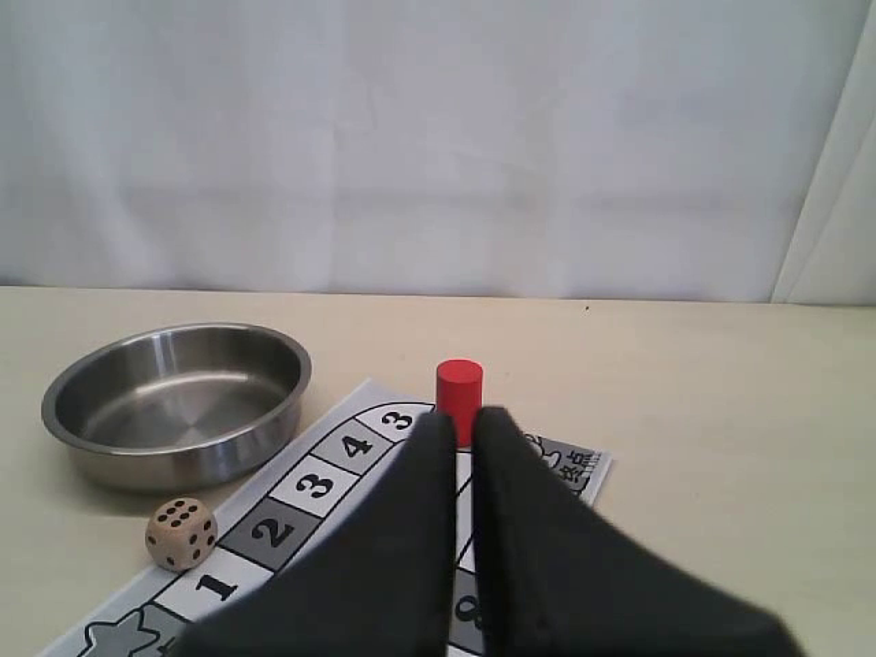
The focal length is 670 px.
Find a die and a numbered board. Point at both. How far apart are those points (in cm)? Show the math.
Die: pixel (181, 530), depth ≈ 37.1 cm
Numbered board: pixel (315, 482), depth ≈ 45.2 cm
Difference in the image plane ≈ 5.8 cm
Depth difference = 45.2 − 37.1 = 8.1 cm
Total distance = √(difference in the image plane² + depth difference²) = √(5.8² + 8.1²) = 10.0 cm
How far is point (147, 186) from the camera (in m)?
0.687
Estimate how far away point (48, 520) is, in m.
0.416
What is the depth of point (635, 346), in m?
0.628
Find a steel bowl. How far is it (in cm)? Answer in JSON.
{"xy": [174, 409], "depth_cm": 51.9}
